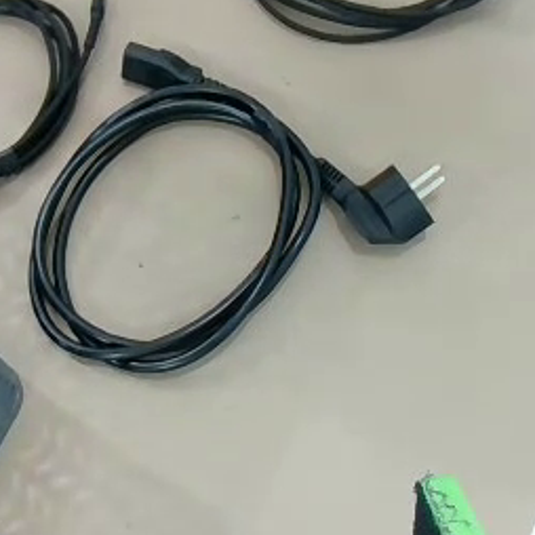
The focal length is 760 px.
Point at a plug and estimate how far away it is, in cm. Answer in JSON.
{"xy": [386, 213], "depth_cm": 36.9}
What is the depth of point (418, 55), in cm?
42.4
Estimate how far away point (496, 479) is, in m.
0.352
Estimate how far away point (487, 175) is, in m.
0.399
